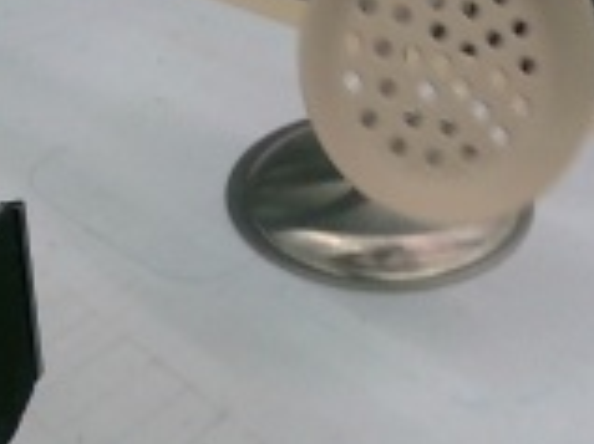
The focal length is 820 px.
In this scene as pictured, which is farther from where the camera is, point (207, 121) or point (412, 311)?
point (207, 121)

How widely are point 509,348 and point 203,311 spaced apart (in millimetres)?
122

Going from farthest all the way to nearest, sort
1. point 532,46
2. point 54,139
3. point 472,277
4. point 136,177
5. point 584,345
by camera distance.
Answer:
point 54,139
point 136,177
point 472,277
point 584,345
point 532,46

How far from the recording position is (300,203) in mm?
385

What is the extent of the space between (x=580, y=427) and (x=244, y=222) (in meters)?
0.17

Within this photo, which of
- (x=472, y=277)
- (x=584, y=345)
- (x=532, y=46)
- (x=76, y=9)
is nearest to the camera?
(x=532, y=46)

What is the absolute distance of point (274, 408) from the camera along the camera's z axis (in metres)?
0.29

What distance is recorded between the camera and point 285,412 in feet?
0.96

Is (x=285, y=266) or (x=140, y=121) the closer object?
(x=285, y=266)

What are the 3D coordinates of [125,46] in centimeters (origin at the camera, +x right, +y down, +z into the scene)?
(-11.6, -11.8, 54.0)

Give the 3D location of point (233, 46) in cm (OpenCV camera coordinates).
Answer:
(-4.3, -11.6, 53.6)

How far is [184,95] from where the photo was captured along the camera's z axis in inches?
19.03

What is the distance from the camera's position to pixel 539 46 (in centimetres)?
28.1

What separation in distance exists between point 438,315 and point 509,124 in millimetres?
82

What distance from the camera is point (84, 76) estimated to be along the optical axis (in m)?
0.51

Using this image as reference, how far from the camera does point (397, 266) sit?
0.35 m

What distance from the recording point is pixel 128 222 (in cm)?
38.3

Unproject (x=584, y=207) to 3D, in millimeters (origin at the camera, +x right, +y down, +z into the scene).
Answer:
(134, -7, 386)

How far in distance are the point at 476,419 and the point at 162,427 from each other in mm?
110

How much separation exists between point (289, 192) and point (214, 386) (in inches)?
4.79

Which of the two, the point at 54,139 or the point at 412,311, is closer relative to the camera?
the point at 412,311

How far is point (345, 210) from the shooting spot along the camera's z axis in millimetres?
378

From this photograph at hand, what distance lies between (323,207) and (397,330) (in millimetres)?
80
